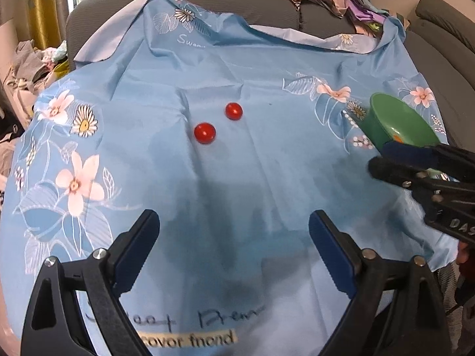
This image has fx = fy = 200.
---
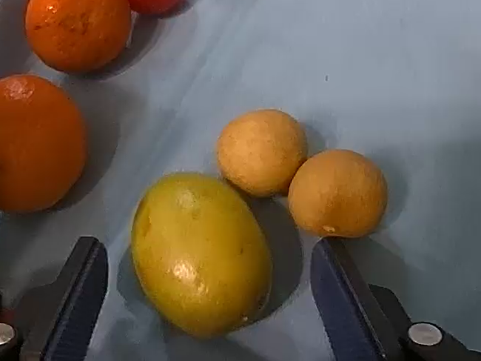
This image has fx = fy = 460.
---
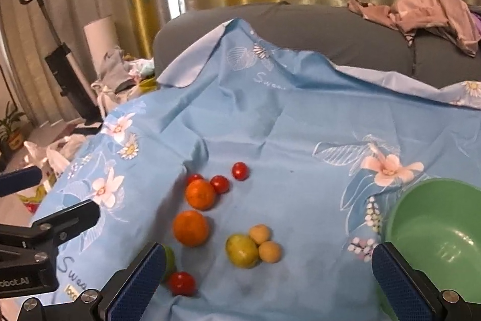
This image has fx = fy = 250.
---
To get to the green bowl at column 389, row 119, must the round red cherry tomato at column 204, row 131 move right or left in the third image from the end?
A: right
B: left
A: right
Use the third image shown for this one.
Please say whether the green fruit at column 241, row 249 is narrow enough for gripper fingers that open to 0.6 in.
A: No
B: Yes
A: No
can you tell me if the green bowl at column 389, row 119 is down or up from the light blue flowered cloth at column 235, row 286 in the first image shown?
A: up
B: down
A: up
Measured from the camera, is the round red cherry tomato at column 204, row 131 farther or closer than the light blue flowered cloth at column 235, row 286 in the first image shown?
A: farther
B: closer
A: farther
